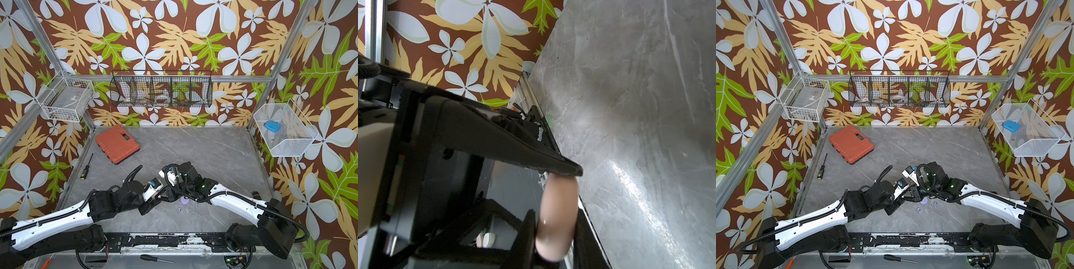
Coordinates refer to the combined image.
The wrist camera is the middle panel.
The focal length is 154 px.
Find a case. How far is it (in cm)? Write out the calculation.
Position in the image: (557, 215)
Edges: (538, 215), (576, 221)
Size in pixels = √((576 − 538)² + (221 − 215)²) = 38 px
True size ≈ 2.0 cm
Distance = focal length × true size ÷ size in pixels = 154 × 2.0 ÷ 38 = 8.1 cm
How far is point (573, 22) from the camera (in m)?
0.414
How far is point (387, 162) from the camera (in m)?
0.078
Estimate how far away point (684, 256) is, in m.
0.166
